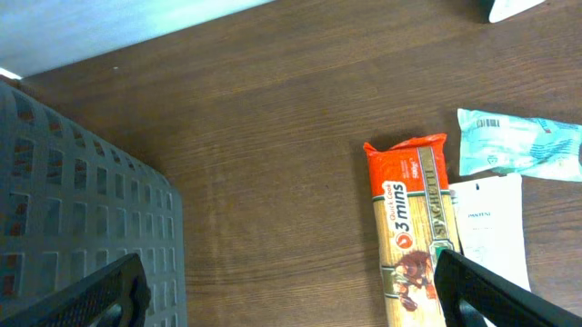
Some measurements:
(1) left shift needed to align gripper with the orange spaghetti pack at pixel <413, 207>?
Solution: no
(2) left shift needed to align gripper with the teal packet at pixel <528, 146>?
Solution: no
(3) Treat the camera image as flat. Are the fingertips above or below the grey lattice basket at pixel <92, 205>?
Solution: The fingertips appear below the grey lattice basket at pixel <92, 205> in the camera image.
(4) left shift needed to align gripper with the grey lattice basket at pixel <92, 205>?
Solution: yes
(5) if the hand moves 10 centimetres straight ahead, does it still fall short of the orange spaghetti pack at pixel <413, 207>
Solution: yes
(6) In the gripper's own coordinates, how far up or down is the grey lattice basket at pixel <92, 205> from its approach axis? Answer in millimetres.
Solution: It's 59 millimetres down.
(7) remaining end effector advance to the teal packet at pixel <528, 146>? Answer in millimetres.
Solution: Roughly 222 millimetres.
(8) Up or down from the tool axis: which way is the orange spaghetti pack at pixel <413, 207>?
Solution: Move down.
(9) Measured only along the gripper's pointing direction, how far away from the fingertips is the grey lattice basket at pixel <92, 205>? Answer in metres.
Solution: It's 0.122 metres.
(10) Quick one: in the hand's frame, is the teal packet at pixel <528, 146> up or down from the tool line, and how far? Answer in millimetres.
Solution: You'd move 50 millimetres down.
